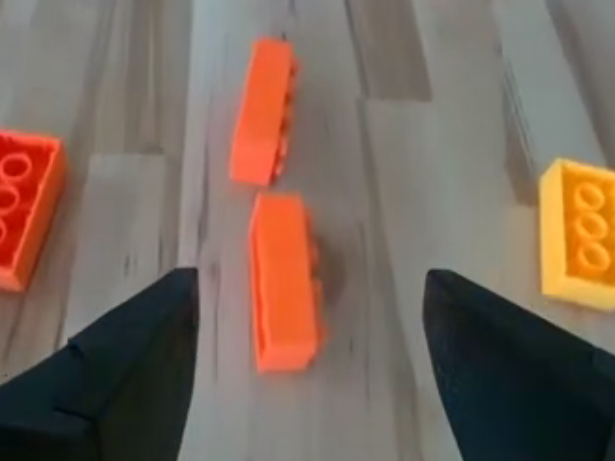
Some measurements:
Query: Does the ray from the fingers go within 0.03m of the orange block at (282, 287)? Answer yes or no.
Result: no
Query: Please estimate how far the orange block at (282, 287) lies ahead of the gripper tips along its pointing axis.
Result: 0.111m
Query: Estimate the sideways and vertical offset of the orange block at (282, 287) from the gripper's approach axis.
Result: left: 0.005m / down: 0.058m
